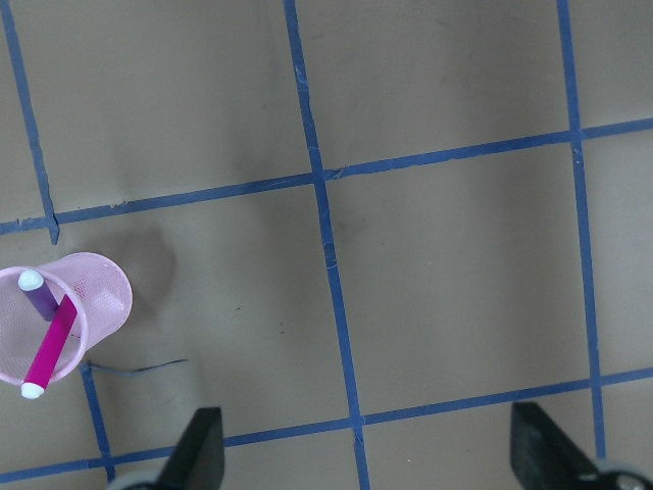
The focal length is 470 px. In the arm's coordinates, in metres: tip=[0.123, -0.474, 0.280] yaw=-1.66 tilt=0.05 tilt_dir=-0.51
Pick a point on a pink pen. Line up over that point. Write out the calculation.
Pink pen: pixel (35, 383)
Spot straight below the gripper: (336, 286)
Offset right in the picture ≈ -0.212 m
Offset up in the picture ≈ -0.044 m
Picture right, in the arm's axes = (cos(yaw), sin(yaw)) = (cos(-1.66), sin(-1.66)) = (-0.089, -0.996)
Picture up, in the arm's axes = (-sin(yaw), cos(yaw)) = (0.996, -0.089)
Move = offset right × picture right + offset up × picture up = -0.212 × (-0.089, -0.996) + (-0.044) × (0.996, -0.089) = (-0.025, 0.215) m
Goal = tip + move = (0.123, -0.474) + (-0.025, 0.215) = (0.098, -0.259) m
Distance to move = √((-0.025)² + 0.215²) = 0.216 m
Lined up already (within 0.02 m)? 0.216 ≥ 0.02, so no
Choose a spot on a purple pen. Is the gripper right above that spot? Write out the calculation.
Purple pen: pixel (33, 285)
Spot straight below the gripper: (336, 286)
Offset right in the picture ≈ -0.215 m
Offset up in the picture ≈ 0.023 m
Picture right, in the arm's axes = (cos(yaw), sin(yaw)) = (cos(-1.66), sin(-1.66)) = (-0.089, -0.996)
Picture up, in the arm's axes = (-sin(yaw), cos(yaw)) = (0.996, -0.089)
Move = offset right × picture right + offset up × picture up = -0.215 × (-0.089, -0.996) + 0.023 × (0.996, -0.089) = (0.042, 0.212) m
Goal = tip + move = (0.123, -0.474) + (0.042, 0.212) = (0.165, -0.262) m
Distance to move = √(0.042² + 0.212²) = 0.216 m
Lined up (within 0.02 m)? 0.216 ≥ 0.02, so no
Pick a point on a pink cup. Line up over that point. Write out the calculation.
Pink cup: pixel (94, 283)
Spot straight below the gripper: (336, 286)
Offset right in the picture ≈ -0.197 m
Offset up in the picture ≈ 0.016 m
Picture right, in the arm's axes = (cos(yaw), sin(yaw)) = (cos(-1.66), sin(-1.66)) = (-0.089, -0.996)
Picture up, in the arm's axes = (-sin(yaw), cos(yaw)) = (0.996, -0.089)
Move = offset right × picture right + offset up × picture up = -0.197 × (-0.089, -0.996) + 0.016 × (0.996, -0.089) = (0.033, 0.195) m
Goal = tip + move = (0.123, -0.474) + (0.033, 0.195) = (0.156, -0.279) m
Distance to move = √(0.033² + 0.195²) = 0.198 m
Lined up already (within 0.02 m)? 0.198 ≥ 0.02, so no
